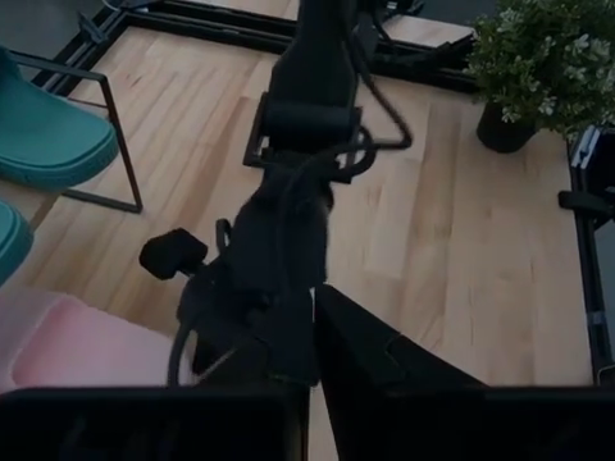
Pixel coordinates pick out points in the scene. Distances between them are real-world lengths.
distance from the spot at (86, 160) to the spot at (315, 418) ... 30 centimeters
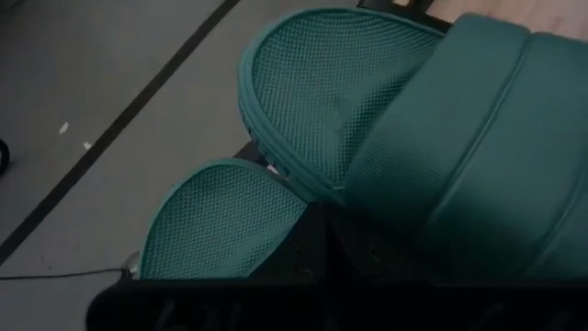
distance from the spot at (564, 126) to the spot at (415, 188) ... 5 centimeters
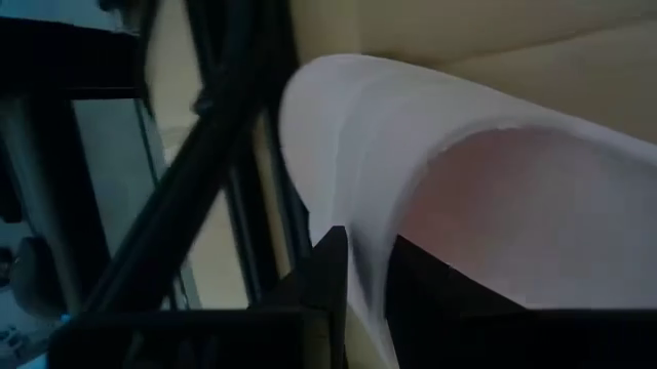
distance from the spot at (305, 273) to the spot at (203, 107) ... 14 centimeters
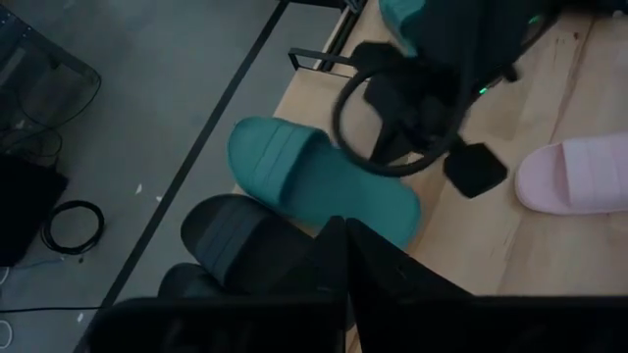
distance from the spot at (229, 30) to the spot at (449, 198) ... 199 centimeters
